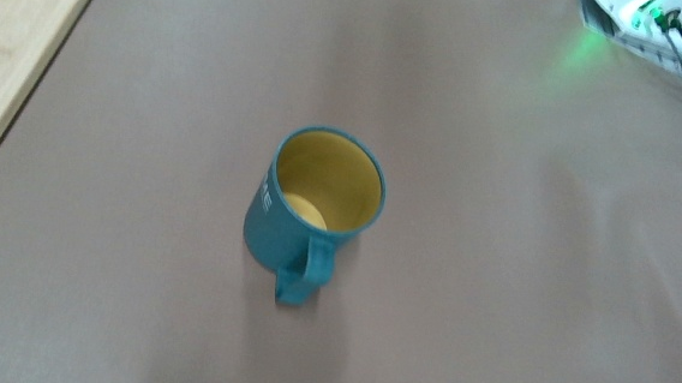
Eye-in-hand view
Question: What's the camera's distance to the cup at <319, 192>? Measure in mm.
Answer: About 379 millimetres.

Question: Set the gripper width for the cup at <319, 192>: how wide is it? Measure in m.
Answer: About 0.068 metres.

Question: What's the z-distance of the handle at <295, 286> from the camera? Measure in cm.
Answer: About 32.8 centimetres.

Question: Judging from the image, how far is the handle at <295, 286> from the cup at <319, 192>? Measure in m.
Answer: About 0.088 metres.

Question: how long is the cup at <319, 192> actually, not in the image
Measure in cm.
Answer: About 11.7 centimetres.

